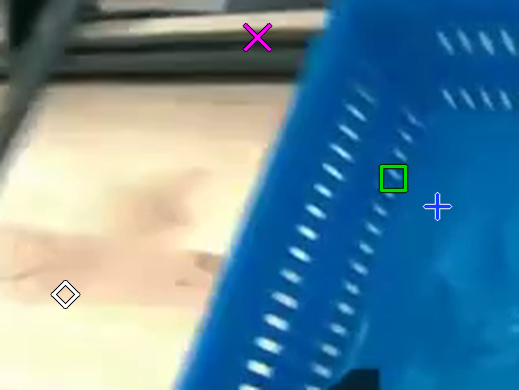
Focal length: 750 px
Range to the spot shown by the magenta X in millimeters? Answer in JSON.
{"answer_mm": 433}
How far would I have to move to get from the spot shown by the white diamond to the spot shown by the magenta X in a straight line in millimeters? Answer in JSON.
{"answer_mm": 174}
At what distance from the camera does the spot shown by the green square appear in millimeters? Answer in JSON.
{"answer_mm": 283}
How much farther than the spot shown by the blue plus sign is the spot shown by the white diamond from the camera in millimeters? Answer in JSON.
{"answer_mm": 161}
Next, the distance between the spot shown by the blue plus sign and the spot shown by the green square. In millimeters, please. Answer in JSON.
{"answer_mm": 21}
